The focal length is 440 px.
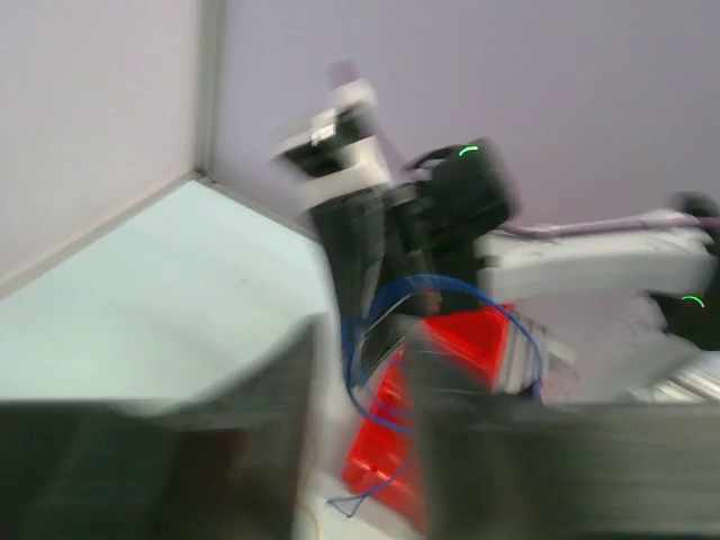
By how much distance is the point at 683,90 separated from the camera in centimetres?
59.0

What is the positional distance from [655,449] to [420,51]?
0.740 metres

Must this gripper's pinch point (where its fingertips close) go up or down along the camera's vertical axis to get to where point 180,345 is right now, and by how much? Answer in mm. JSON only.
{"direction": "down", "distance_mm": 87}

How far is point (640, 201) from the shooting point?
2.260 ft

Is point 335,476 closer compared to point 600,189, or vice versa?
point 335,476

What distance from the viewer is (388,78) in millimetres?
725

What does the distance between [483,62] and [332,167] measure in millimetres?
475

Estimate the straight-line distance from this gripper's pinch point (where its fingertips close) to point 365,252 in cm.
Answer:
14.9

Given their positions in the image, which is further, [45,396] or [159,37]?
[159,37]

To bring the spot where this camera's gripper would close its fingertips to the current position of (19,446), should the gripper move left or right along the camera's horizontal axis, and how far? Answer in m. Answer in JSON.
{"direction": "left", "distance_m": 0.030}

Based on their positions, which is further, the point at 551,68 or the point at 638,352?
the point at 551,68

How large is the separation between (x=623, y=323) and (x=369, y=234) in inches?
13.50

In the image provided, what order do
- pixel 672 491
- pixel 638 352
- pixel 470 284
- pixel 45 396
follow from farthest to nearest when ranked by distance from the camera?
1. pixel 45 396
2. pixel 638 352
3. pixel 470 284
4. pixel 672 491

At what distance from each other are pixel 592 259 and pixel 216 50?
74.5 centimetres

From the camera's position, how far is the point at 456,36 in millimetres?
653

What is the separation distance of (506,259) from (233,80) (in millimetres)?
689

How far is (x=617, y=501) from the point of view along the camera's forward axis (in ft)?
0.149

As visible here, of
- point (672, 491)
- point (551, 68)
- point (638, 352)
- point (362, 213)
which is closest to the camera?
point (672, 491)

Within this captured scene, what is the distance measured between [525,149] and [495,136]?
53 mm

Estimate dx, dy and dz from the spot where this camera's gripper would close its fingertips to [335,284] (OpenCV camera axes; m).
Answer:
(-0.017, -0.011, 0.147)

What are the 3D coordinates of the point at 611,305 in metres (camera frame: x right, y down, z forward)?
(0.463, 0.060, 0.816)

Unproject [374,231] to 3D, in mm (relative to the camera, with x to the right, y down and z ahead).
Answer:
(7, -28, 295)

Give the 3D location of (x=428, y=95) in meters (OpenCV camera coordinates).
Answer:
(0.105, -0.292, 0.717)

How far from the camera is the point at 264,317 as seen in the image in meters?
0.717

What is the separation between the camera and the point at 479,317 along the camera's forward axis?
30.10 inches

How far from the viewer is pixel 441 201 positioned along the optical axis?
349mm

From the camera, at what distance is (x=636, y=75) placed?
23.57 inches
